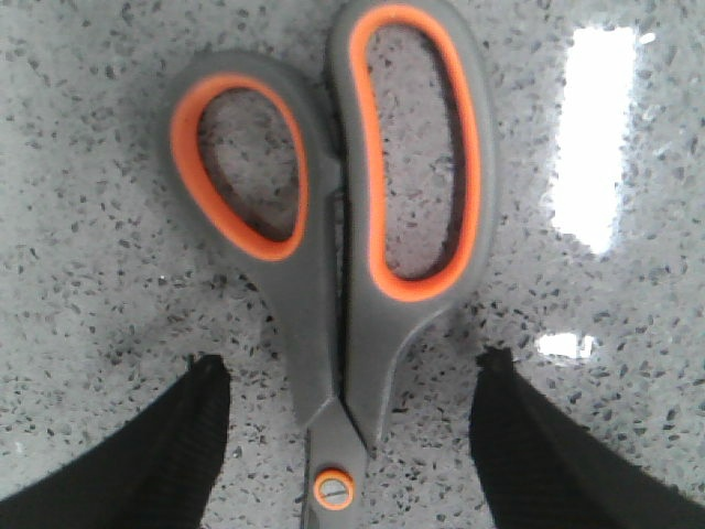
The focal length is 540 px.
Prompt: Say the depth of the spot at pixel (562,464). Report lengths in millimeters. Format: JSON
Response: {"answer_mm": 77}

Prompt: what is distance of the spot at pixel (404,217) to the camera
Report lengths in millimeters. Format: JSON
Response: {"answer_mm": 133}

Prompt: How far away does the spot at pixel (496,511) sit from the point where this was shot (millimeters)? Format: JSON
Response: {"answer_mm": 101}

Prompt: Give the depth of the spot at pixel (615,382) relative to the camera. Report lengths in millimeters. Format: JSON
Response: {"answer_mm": 133}

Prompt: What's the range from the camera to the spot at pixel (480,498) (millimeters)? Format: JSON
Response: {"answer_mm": 145}

